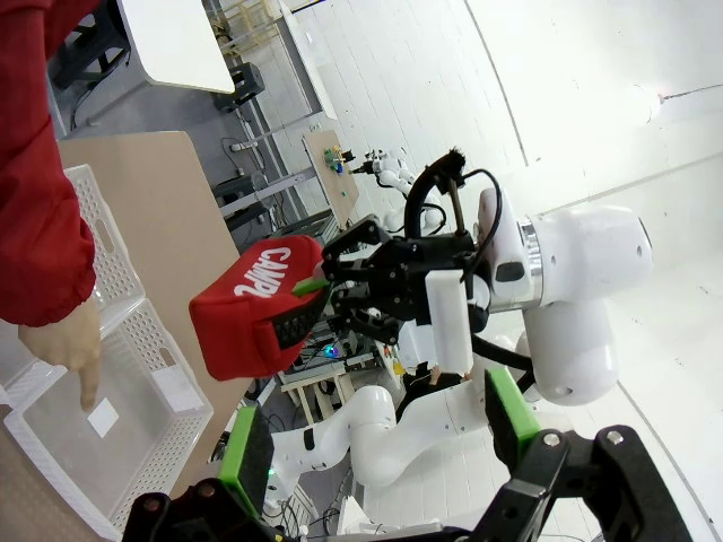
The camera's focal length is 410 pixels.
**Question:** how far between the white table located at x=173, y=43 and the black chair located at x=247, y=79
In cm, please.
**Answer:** 231.0 centimeters

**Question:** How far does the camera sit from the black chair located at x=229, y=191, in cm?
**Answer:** 241.9 centimeters

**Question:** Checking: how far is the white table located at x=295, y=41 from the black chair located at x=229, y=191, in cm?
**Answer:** 137.9 centimeters

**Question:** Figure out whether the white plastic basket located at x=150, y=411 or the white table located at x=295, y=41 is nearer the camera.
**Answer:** the white plastic basket

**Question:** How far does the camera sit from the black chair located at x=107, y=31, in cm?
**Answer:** 123.4 centimeters

